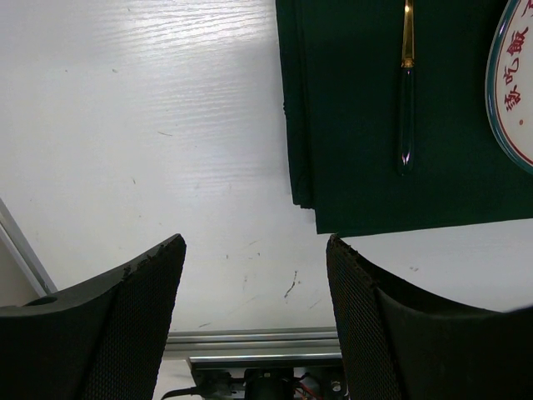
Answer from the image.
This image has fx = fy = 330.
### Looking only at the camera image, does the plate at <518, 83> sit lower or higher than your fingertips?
Higher.

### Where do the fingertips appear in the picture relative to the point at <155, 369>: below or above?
Above.

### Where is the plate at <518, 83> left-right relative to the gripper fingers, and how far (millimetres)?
174 mm right.

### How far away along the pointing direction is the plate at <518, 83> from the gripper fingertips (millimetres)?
About 119 mm.

